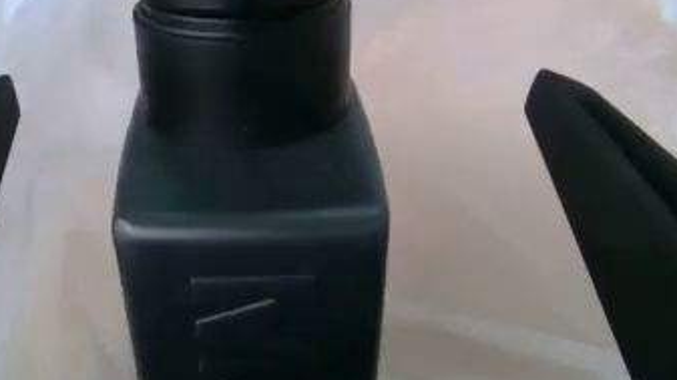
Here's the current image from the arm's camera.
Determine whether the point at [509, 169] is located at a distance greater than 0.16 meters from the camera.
yes
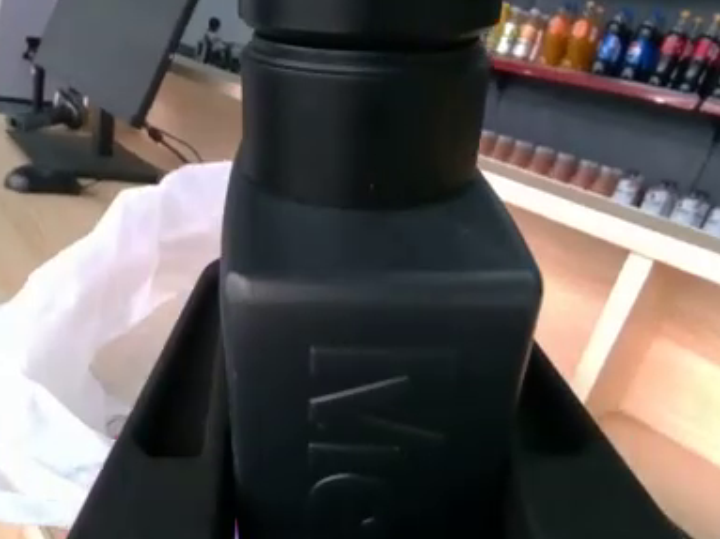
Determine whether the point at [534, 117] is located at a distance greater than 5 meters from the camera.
no
